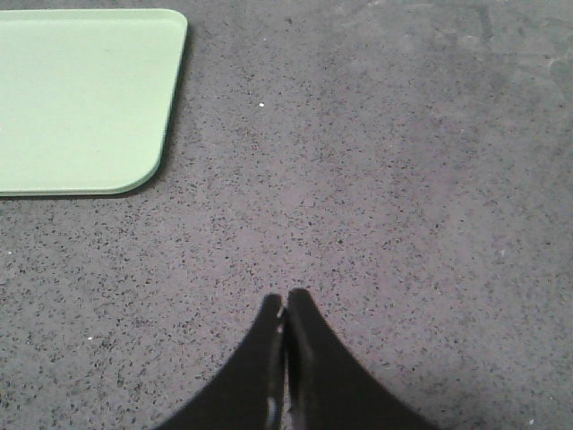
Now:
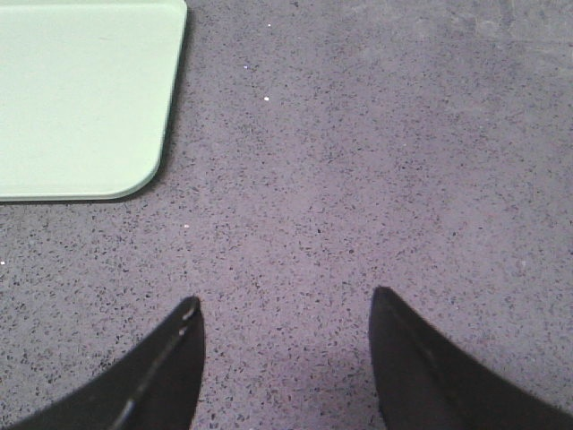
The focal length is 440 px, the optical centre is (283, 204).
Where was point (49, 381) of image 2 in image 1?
[52, 360]
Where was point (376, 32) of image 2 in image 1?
[364, 46]
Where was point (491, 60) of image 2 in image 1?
[472, 70]
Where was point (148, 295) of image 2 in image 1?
[147, 281]
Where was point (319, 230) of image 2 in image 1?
[310, 223]
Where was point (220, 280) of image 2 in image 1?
[216, 268]
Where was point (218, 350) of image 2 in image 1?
[213, 332]
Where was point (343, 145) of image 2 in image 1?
[333, 146]
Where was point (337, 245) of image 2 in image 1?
[327, 237]
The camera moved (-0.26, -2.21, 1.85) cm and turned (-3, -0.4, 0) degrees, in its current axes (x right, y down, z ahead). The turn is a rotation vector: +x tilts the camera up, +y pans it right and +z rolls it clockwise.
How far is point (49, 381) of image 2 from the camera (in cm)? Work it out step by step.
Same point in image 1: (52, 360)
Lens distortion: small
Without the rotation = (52, 360) rotated by (3, 0.4, 0) degrees = (60, 334)
Parallax in y = 334 − 381 = -47 px
Pixels from centre = 334 − 204 = 130 px
Depth = (focal length × move down − pixels from centre × move ahead) ÷ parallax = (440 × (-2.21) − 130 × 1.85) ÷ (-47) = (-972.4 − 240.5) ÷ (-47) = -1212.9 ÷ (-47) = 25.8 cm
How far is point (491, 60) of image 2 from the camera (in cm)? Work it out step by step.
Same point in image 1: (472, 70)
Lens distortion: small
Without the rotation = (472, 70) rotated by (3, 0.4, 0) degrees = (479, 44)
Parallax in y = 44 − 60 = -16 px
Pixels from centre = 44 − 204 = -160 px
Depth = (focal length × move down − pixels from centre × move ahead) ÷ parallax = (440 × (-2.21) − (-160) × 1.85) ÷ (-16) = (-972.4 − (-296)) ÷ (-16) = -676.4 ÷ (-16) = 42.3 cm
